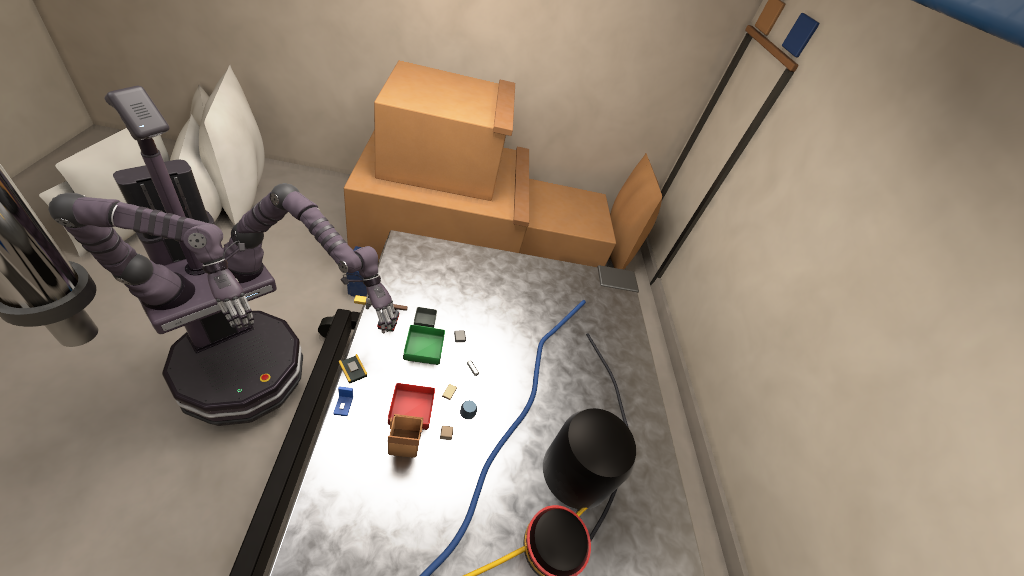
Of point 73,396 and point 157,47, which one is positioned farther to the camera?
point 157,47

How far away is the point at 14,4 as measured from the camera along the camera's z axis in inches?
114.06

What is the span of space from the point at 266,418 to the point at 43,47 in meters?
3.266

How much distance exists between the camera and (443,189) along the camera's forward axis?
110.25 inches

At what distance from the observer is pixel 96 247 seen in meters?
1.370

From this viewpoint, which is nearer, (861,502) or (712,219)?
(861,502)

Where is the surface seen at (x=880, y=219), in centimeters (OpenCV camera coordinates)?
(152.8, -28.4, 181.5)

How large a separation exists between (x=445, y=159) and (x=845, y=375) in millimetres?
2289

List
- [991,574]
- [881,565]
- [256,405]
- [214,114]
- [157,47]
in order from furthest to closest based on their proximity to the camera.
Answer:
1. [157,47]
2. [214,114]
3. [256,405]
4. [881,565]
5. [991,574]

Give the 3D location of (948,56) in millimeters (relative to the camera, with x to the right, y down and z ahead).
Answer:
(1651, -876, 1656)

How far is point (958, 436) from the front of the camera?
142.3 cm

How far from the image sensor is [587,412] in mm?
1471

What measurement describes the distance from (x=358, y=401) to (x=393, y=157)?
1601 mm

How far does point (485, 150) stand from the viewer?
259.8cm

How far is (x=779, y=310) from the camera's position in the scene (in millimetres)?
2284

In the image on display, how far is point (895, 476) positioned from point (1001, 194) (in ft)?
3.350

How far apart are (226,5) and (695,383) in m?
4.085

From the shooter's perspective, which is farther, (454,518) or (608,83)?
(608,83)

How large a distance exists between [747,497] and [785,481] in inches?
11.46

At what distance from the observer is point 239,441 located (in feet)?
7.277

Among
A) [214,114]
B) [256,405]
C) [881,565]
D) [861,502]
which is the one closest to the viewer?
[881,565]

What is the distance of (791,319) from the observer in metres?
2.194

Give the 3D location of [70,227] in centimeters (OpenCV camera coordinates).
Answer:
(-128.6, -17.6, 127.5)
